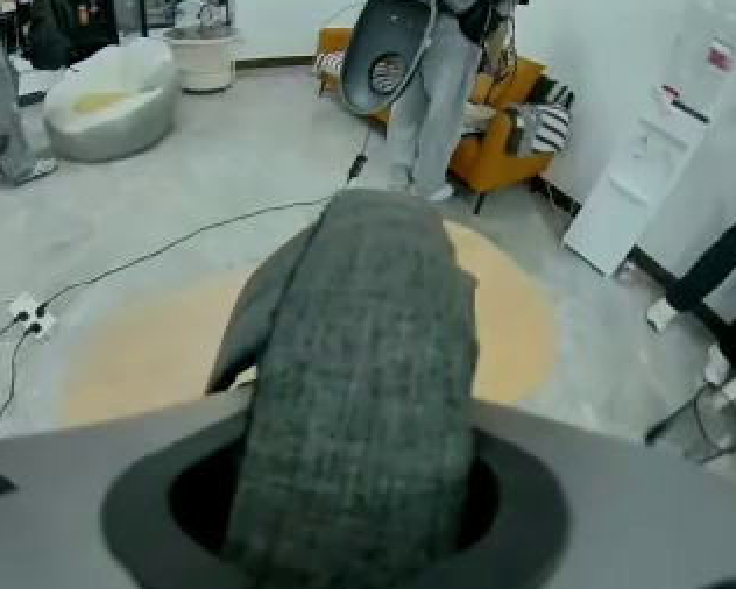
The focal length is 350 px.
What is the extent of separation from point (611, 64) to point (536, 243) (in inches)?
38.48

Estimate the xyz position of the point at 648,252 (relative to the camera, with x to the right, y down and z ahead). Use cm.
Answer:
(144.4, -15.0, 154.2)

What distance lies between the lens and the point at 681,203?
1.32 metres

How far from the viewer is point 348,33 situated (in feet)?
6.48

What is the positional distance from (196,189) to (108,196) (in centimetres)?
41.9

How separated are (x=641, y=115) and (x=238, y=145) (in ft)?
6.46

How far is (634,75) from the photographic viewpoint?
1.22m

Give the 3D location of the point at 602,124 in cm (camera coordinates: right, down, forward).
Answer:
(121.1, -80.6, 145.7)

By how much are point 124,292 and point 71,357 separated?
0.28 metres

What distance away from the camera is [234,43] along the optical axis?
2026mm

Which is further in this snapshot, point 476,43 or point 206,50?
point 206,50

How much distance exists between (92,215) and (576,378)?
2.01 m

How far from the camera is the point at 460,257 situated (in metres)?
0.82

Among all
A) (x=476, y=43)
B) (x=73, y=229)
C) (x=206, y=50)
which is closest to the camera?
(x=476, y=43)

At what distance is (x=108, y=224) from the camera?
1.24 m

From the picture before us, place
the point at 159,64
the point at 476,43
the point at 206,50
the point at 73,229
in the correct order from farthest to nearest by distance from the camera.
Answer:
the point at 206,50
the point at 159,64
the point at 73,229
the point at 476,43

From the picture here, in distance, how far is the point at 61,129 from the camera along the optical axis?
1.31m

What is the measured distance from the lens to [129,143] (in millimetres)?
1464

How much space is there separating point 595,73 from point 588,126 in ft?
0.92

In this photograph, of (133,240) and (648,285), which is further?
(648,285)

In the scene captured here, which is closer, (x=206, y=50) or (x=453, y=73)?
(x=453, y=73)

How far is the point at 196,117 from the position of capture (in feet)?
6.16

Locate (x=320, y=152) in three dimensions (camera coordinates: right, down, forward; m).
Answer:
(-0.267, -0.780, 1.819)
